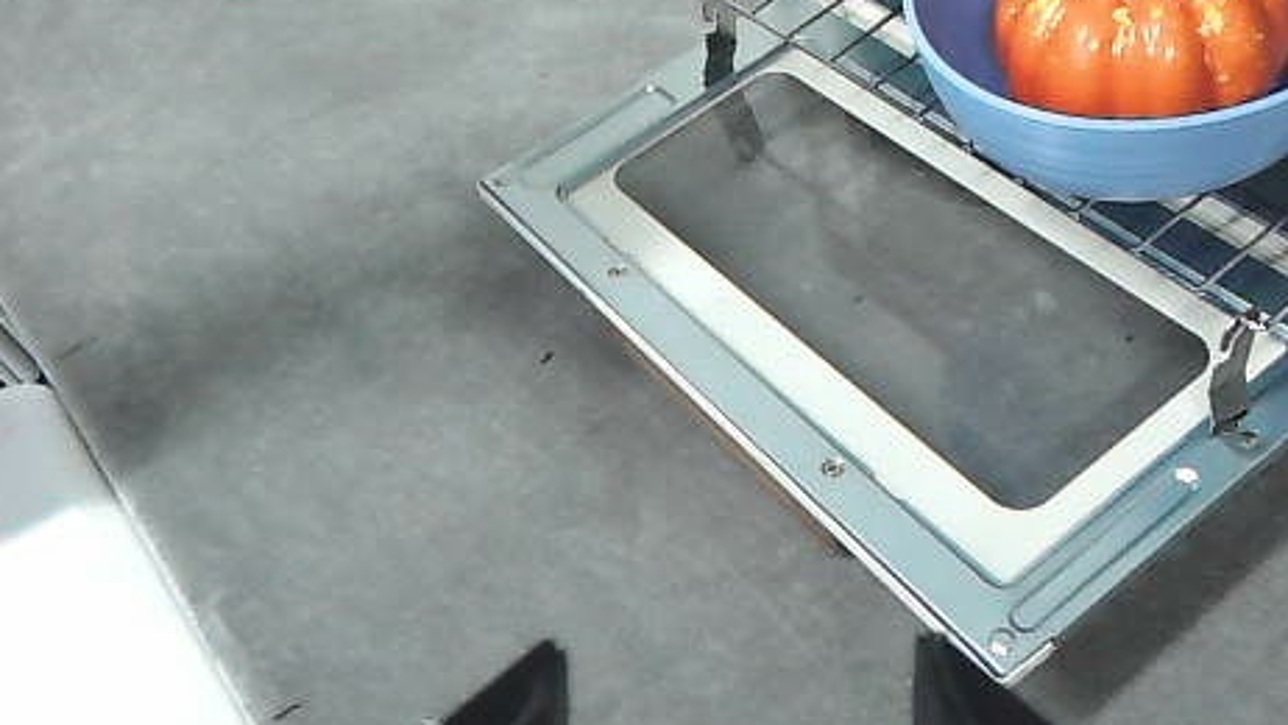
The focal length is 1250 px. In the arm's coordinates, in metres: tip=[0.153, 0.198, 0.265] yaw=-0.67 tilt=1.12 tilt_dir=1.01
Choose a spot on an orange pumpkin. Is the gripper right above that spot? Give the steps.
Orange pumpkin: pixel (1147, 6)
Spot straight below the gripper: below the image
Gap right in the image ≈ 0.090 m
Gap up in the image ≈ 0.239 m
Image right, in the arm's axes = (cos(yaw), sin(yaw)) = (cos(-0.67), sin(-0.67)) = (0.784, -0.621)
Image up, in the arm's axes = (-sin(yaw), cos(yaw)) = (0.621, 0.784)
Move = gap right · image right + gap up · image up = 0.090 · (0.784, -0.621) + 0.239 · (0.621, 0.784) = (0.219, 0.131) m
New position = tip + move = (0.153, 0.198) + (0.219, 0.131) = (0.372, 0.329) m
Length of the move = √(0.219² + 0.131²) = 0.255 m
Lined up (within 0.02 m)? 0.255 ≥ 0.02, so no
